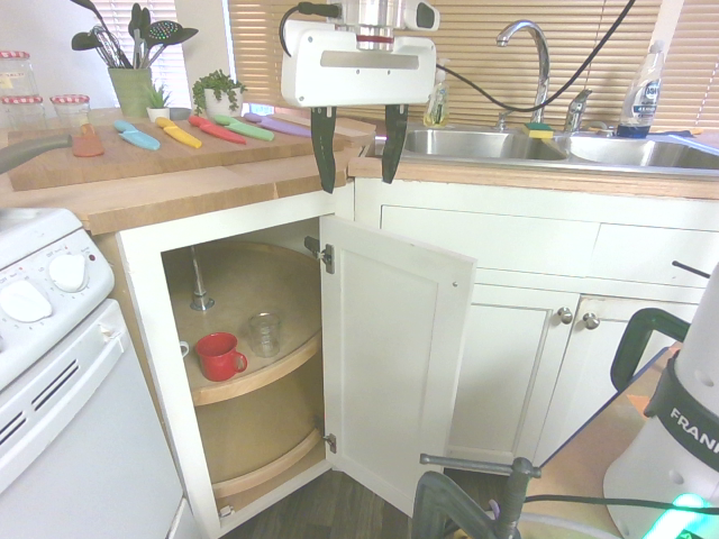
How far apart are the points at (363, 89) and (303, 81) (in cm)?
7.6
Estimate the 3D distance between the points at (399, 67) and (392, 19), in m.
0.064
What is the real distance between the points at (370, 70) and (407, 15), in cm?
6.5
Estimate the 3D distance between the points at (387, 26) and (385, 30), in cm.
1.5
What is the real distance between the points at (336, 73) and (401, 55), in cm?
9.4
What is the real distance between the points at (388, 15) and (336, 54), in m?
0.064
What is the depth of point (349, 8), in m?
0.437
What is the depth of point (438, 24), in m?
0.498
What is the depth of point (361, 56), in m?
0.473
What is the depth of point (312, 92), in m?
0.452
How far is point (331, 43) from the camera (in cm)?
44.4
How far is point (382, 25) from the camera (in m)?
0.445
